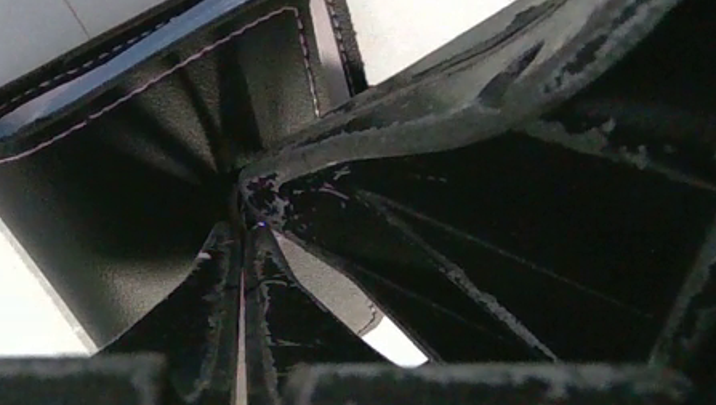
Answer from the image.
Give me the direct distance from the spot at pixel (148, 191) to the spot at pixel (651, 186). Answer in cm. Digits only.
9.0

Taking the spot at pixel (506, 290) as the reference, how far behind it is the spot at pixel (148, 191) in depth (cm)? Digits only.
3.0

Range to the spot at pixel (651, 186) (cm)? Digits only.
8.0

